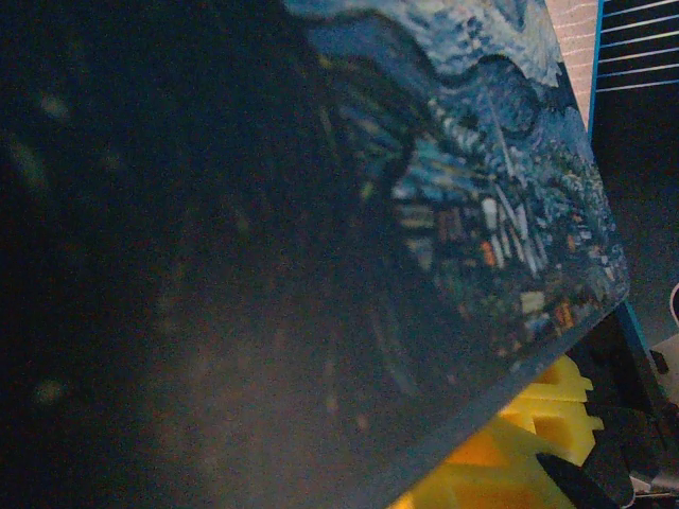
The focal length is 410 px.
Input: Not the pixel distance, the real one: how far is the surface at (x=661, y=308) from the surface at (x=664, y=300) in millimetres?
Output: Roughly 11 millimeters in a straight line.
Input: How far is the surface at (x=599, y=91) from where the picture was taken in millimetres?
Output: Maybe 552 millimeters.
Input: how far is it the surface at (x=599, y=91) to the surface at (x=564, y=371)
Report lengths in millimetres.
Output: About 578 millimeters, straight-line.
